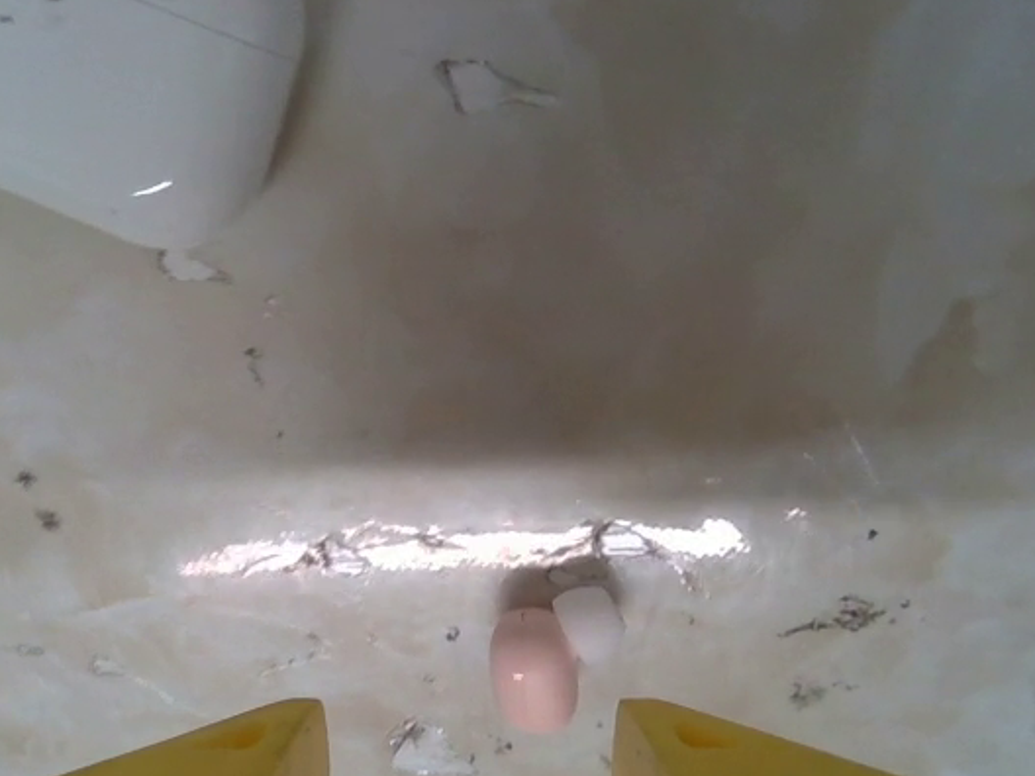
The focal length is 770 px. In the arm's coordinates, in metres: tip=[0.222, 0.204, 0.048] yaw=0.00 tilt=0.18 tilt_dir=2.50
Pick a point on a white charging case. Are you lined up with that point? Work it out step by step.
White charging case: pixel (116, 95)
Where the gripper would land: (504, 574)
Error right in the image ≈ -0.046 m
Error up in the image ≈ 0.074 m
Image right, in the arm's axes = (cos(yaw), sin(yaw)) = (cos(0.00), sin(0.00)) = (1.000, 0.000)
Image up, in the arm's axes = (-sin(yaw), cos(yaw)) = (0.000, 1.000)
Move = error right × image right + error up × image up = -0.046 × (1.000, 0.000) + 0.074 × (0.000, 1.000) = (-0.046, 0.074) m
Goal = tip + move = (0.222, 0.204) + (-0.046, 0.074) = (0.176, 0.278) m
Distance to move = √((-0.046)² + 0.074²) = 0.087 m
Lined up (within 0.02 m)? 0.087 ≥ 0.02, so no
